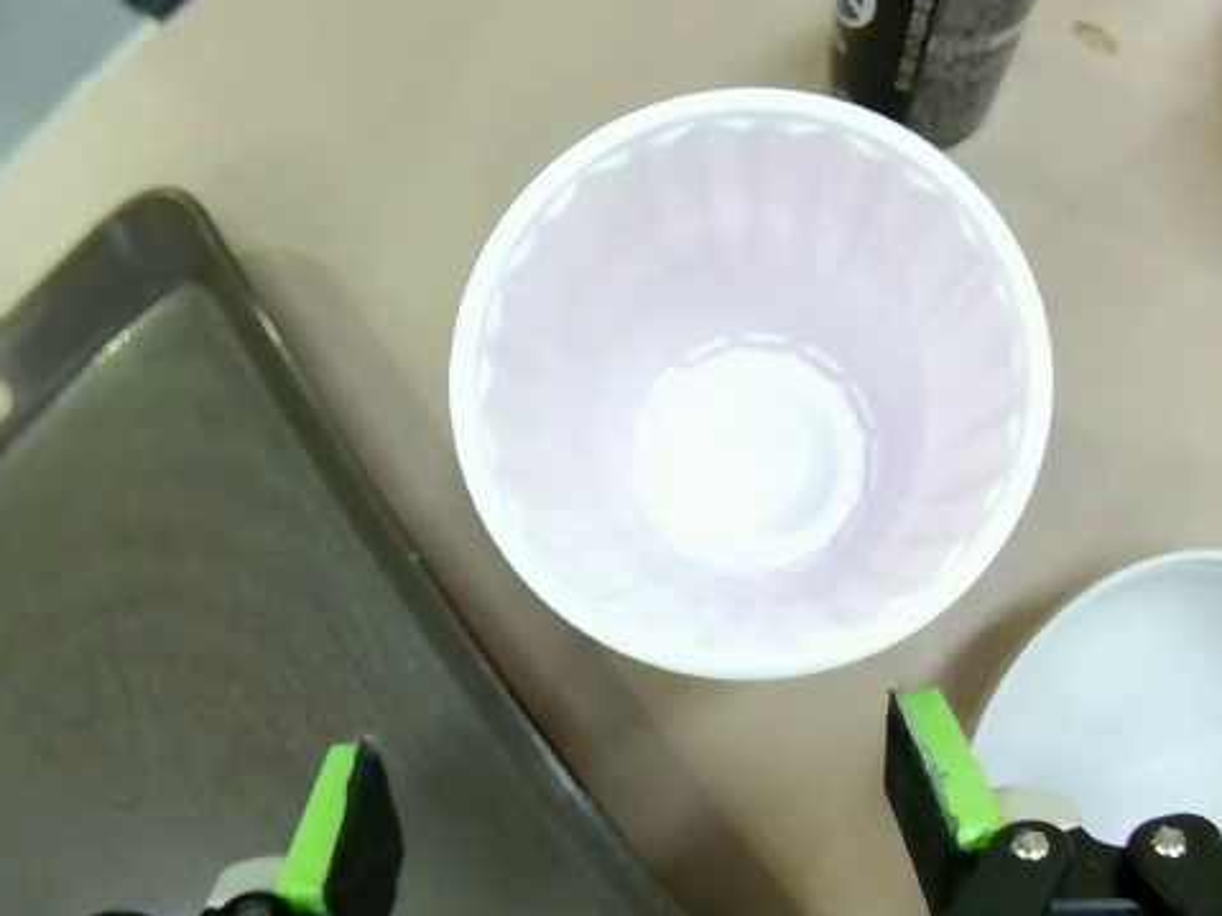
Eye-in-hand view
Compared with panning left, does panning the camera right carry less or more chance of the tray seen at x=67, y=687 blocking the middle of the view?

less

Which direction of camera yaw, left or right, would take the tray seen at x=67, y=687 farther from the middle of the image?

right

